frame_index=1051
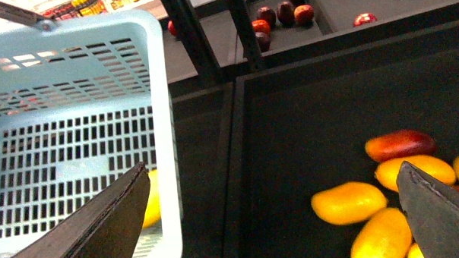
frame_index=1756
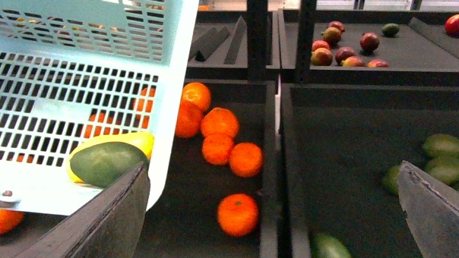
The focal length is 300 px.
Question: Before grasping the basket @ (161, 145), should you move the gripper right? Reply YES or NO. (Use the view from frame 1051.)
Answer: NO

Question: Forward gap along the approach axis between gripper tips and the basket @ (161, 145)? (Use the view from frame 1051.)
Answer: 6.6 inches

